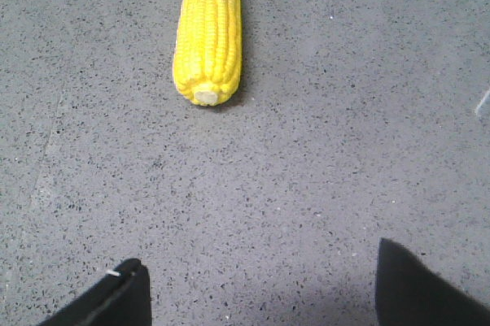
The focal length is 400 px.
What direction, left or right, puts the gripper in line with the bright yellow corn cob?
Left
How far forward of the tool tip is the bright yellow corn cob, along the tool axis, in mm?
212 millimetres
